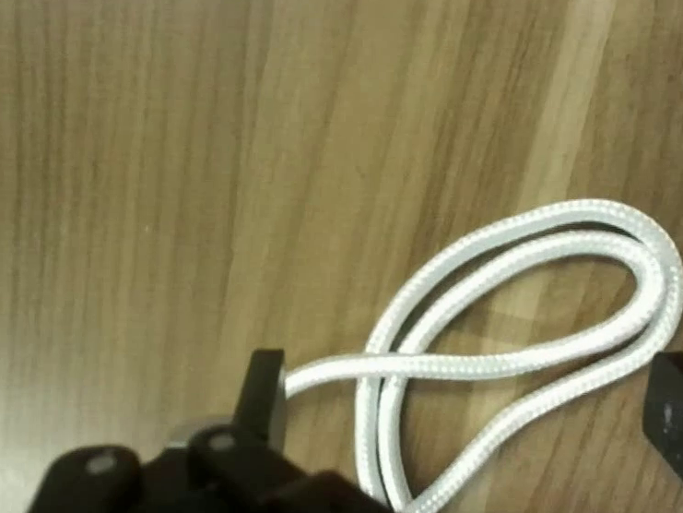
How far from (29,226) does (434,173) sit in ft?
0.372

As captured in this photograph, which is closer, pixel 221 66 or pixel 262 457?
pixel 262 457

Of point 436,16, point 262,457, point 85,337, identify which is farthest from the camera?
point 85,337

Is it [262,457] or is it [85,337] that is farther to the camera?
[85,337]

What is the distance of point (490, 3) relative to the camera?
0.567 ft

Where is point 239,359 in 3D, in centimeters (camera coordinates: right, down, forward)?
(-2.9, 2.9, 19.2)

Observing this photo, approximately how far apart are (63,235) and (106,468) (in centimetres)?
10.3

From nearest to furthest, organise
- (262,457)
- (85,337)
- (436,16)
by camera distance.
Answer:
(262,457) → (436,16) → (85,337)

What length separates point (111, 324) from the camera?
193 mm

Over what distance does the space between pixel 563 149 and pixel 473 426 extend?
0.080 meters

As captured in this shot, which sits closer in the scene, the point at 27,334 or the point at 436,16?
the point at 436,16

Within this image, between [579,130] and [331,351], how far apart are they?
0.088 meters

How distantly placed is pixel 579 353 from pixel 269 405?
94 mm

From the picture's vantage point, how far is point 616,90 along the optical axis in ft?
0.570

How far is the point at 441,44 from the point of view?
0.575 feet

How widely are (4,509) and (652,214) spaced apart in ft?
0.680

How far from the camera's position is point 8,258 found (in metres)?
0.192

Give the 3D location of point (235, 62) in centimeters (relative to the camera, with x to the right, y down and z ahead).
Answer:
(-2.8, -5.1, 17.9)

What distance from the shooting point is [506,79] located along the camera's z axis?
175 millimetres

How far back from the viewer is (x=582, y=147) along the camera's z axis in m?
0.176

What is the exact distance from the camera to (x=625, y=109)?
17.4 centimetres

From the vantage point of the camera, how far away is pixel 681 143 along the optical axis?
17.4cm

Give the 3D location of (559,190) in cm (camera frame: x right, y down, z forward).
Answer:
(5.7, -1.7, 17.9)
